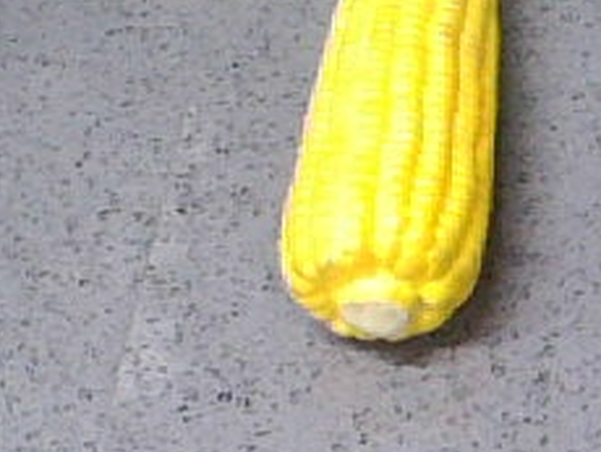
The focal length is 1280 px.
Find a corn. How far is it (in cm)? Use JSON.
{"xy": [401, 103], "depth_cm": 32.3}
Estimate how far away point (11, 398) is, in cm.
32.9
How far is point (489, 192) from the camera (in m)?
0.331
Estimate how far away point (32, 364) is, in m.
0.335
